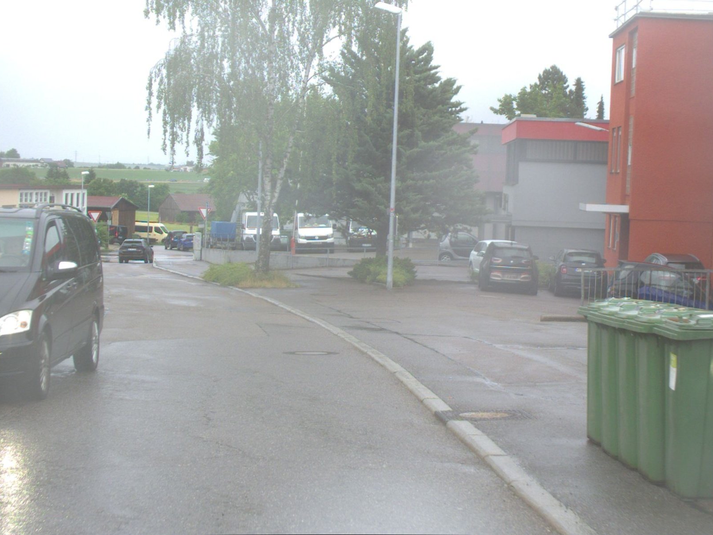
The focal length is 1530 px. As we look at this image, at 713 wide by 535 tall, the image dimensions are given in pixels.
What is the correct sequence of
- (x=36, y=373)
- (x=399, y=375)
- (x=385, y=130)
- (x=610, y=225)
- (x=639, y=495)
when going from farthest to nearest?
(x=610, y=225) > (x=385, y=130) > (x=399, y=375) > (x=36, y=373) > (x=639, y=495)

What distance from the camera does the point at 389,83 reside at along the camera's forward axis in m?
49.0

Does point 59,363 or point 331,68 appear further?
point 331,68

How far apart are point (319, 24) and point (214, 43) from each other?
11.3 ft

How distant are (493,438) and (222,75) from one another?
1547 inches

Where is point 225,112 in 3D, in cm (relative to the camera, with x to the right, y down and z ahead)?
(-402, -475, 4692)

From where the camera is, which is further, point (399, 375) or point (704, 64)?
point (704, 64)

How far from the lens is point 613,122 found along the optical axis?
2574 inches

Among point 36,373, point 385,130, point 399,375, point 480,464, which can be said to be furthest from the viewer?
point 385,130

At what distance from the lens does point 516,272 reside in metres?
47.4

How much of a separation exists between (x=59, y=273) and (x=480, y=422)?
14.8 ft

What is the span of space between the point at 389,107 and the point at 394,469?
40.6 metres

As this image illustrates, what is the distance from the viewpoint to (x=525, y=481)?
9915mm

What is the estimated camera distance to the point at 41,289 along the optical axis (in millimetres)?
14674

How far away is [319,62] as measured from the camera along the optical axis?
4962 centimetres

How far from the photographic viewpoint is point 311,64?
52.3 m

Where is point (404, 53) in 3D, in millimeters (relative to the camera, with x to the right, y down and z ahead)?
(1578, -6932, 49822)

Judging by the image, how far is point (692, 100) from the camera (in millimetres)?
52596

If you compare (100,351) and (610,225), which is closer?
(100,351)

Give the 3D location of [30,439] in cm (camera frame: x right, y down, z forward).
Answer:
(-253, 133, 1182)

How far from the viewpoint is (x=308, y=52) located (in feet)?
160

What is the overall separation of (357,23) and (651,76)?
11.9m

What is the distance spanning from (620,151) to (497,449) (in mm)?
55746
